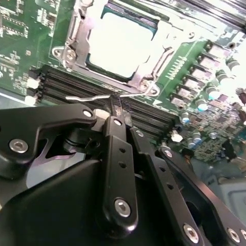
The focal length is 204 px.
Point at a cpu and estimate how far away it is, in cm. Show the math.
Position in the image: (124, 43)
Opposite edges: (91, 34), (147, 57)
Span in pixels = √((147 − 91)² + (57 − 34)²) = 61 px
Real span ≈ 4.8 cm
Depth = focal length × real span / span in pixels = 204 × 4.8 / 61 = 16.1 cm
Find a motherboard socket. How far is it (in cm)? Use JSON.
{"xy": [71, 48], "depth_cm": 16.7}
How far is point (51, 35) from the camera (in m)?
0.17
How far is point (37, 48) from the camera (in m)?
0.18
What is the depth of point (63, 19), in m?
0.16
